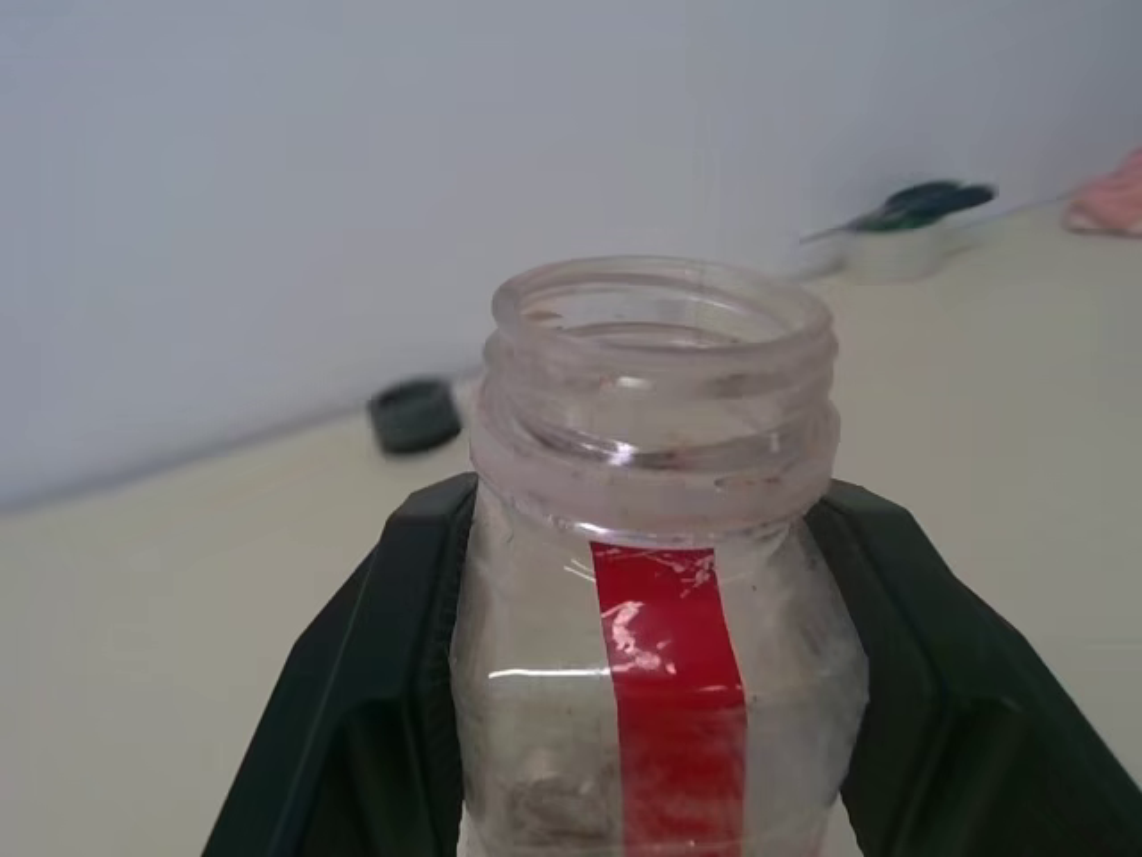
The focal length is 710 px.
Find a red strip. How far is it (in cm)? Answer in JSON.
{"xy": [675, 677], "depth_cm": 6.2}
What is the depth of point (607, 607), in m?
0.067
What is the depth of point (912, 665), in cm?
6.1
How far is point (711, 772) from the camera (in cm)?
6.4
